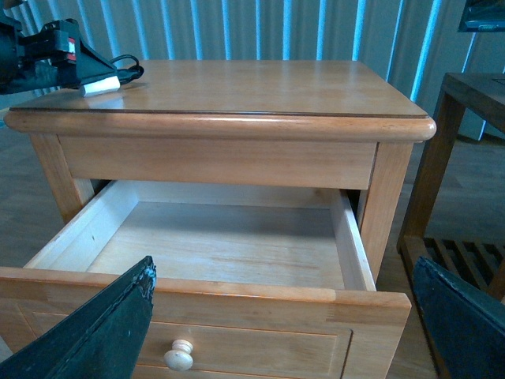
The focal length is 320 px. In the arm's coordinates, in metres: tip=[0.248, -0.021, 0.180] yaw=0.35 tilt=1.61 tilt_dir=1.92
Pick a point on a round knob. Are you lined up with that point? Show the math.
Round knob: pixel (177, 358)
Spot straight below the gripper: below the image
Offset right in the image ≈ -0.076 m
Offset up in the image ≈ 0.089 m
Image right, in the arm's axes = (cos(yaw), sin(yaw)) = (cos(0.35), sin(0.35)) = (0.939, 0.343)
Image up, in the arm's axes = (-sin(yaw), cos(yaw)) = (-0.343, 0.939)
Move = offset right * image right + offset up * image up = -0.076 * (0.939, 0.343) + 0.089 * (-0.343, 0.939) = (-0.102, 0.058) m
Goal = tip + move = (0.248, -0.021) + (-0.102, 0.058) = (0.146, 0.037) m
Distance to move = sqrt((-0.102)^2 + 0.058^2) = 0.117 m
Lined up (within 0.02 m)? 0.117 >= 0.02, so no
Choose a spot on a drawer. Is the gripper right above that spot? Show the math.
Drawer: pixel (256, 299)
Spot straight below the gripper: below the image
Offset right in the image ≈ -0.008 m
Offset up in the image ≈ 0.097 m
Image right, in the arm's axes = (cos(yaw), sin(yaw)) = (cos(0.35), sin(0.35)) = (0.939, 0.343)
Image up, in the arm's axes = (-sin(yaw), cos(yaw)) = (-0.343, 0.939)
Move = offset right * image right + offset up * image up = -0.008 * (0.939, 0.343) + 0.097 * (-0.343, 0.939) = (-0.041, 0.088) m
Goal = tip + move = (0.248, -0.021) + (-0.041, 0.088) = (0.207, 0.067) m
Distance to move = sqrt((-0.041)^2 + 0.088^2) = 0.097 m
Lined up (within 0.02 m)? 0.097 >= 0.02, so no
